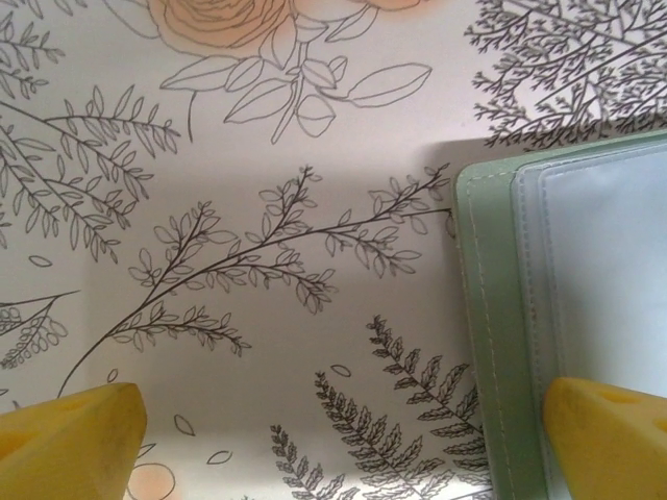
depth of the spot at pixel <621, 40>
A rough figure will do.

9 cm

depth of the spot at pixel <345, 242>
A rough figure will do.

10 cm

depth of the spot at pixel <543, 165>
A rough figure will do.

9 cm

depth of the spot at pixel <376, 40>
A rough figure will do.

10 cm

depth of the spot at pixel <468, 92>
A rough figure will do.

10 cm

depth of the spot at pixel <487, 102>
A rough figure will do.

10 cm

